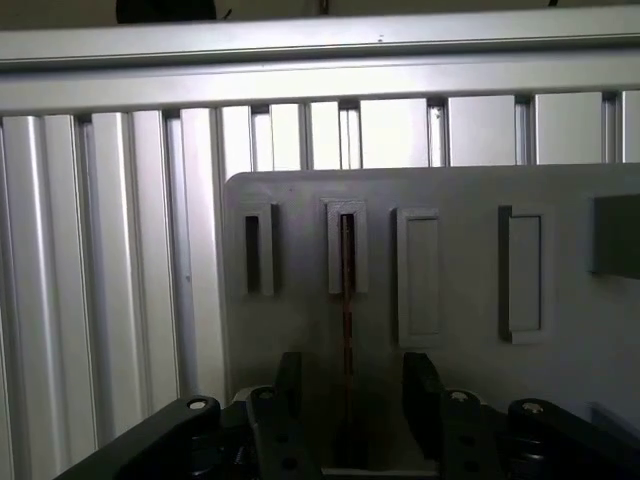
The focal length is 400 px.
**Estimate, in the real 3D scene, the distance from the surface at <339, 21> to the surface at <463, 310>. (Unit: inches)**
It's about 5.4 in.

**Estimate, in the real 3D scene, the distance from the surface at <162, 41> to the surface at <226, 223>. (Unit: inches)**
It's about 3.4 in.

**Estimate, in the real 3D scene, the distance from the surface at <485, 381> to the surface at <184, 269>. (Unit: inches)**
It's about 5.7 in.

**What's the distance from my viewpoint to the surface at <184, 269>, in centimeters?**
Its depth is about 18.1 cm.

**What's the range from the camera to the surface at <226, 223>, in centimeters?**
Approximately 16.5 cm.

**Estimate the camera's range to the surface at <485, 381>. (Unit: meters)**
Depth: 0.173 m.

